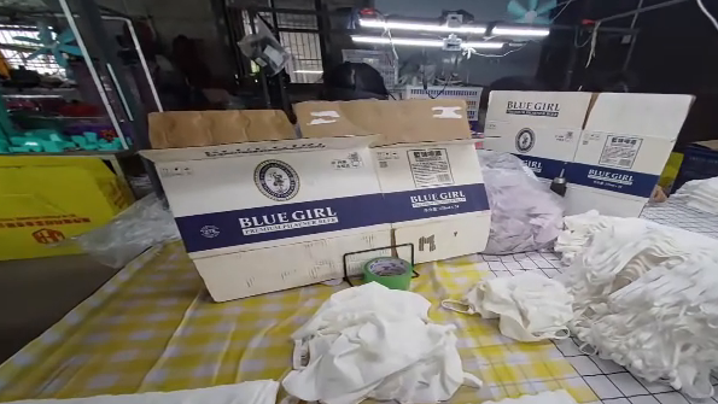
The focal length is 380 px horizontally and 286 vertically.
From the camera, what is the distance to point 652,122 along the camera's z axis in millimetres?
928

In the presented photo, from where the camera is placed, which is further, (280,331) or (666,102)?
(666,102)

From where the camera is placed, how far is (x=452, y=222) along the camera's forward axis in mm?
831

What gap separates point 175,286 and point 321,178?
0.42m

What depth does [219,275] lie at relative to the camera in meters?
0.73

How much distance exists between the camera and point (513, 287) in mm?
579

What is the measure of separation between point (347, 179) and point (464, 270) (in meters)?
0.36

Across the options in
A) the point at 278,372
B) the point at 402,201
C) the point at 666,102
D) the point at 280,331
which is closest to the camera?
the point at 278,372

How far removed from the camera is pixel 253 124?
0.79 metres

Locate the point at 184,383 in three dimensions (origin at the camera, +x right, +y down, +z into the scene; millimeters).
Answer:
(-238, 333, 515)

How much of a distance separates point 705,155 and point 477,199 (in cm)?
221.0

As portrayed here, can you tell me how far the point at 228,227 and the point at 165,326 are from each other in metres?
0.25

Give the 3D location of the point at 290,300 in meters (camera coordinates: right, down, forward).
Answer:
(-0.128, 0.253, 0.727)

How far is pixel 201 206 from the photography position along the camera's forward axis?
2.379ft

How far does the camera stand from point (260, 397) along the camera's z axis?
434 mm

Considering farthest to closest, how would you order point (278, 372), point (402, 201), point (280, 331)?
1. point (402, 201)
2. point (280, 331)
3. point (278, 372)

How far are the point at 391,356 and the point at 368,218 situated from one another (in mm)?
389

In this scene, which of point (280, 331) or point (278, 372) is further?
point (280, 331)

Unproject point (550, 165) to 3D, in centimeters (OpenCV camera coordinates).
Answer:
(61.0, -15.5, 118.0)

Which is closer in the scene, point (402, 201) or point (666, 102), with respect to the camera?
point (402, 201)

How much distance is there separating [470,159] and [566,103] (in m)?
0.50

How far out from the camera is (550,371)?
1.506ft

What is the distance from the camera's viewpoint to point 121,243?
97.9 centimetres
